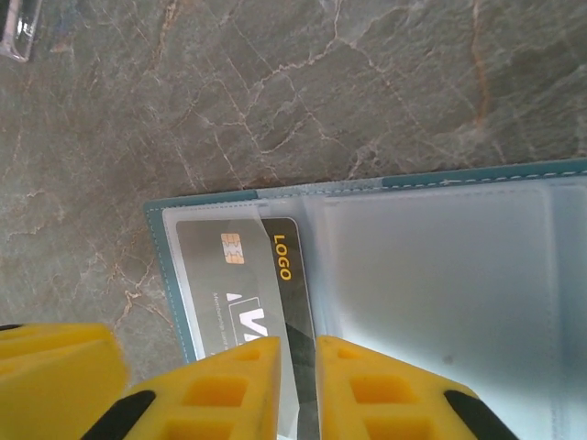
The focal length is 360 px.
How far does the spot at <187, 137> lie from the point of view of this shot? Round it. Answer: 14 cm
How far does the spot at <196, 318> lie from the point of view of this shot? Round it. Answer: 15 cm
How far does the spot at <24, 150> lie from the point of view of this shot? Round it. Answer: 21 cm
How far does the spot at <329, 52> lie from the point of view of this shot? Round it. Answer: 10 cm
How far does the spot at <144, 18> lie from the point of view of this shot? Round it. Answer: 13 cm
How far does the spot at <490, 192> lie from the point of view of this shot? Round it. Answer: 8 cm
